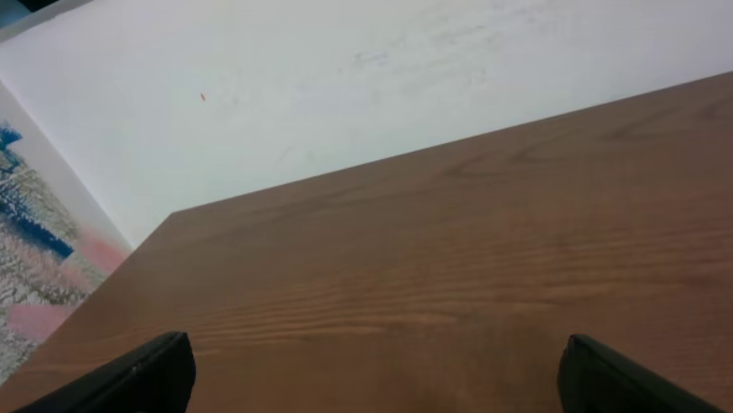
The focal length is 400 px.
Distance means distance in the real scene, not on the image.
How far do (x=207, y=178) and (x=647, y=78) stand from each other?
0.690m

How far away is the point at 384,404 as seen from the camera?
10.51 inches

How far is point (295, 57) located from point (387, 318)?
16.28 inches

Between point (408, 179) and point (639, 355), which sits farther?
point (408, 179)

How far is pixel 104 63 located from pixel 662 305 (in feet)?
2.516

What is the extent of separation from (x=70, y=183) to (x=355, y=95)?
55.9cm

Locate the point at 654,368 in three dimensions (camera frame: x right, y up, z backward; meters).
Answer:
(0.170, -0.095, -0.229)

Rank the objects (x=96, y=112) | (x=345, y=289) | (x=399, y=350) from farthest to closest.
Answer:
(x=96, y=112) → (x=345, y=289) → (x=399, y=350)

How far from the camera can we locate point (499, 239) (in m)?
0.373

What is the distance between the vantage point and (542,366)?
253 millimetres

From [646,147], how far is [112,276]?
0.712m

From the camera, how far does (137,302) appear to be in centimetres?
49.3

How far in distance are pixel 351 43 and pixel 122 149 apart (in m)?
0.449

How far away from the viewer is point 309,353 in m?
0.329

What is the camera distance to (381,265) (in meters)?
0.399

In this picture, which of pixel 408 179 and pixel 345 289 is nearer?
pixel 345 289

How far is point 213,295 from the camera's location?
1.487ft

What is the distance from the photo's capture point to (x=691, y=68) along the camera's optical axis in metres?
0.514

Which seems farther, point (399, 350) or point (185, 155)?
point (185, 155)

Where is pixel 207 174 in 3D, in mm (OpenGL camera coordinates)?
(-277, 56, -702)

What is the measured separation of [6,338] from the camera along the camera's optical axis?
24.54 inches

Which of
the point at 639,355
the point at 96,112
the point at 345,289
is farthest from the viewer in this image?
the point at 96,112

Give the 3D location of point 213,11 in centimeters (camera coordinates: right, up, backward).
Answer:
(-21.5, 27.4, -56.5)
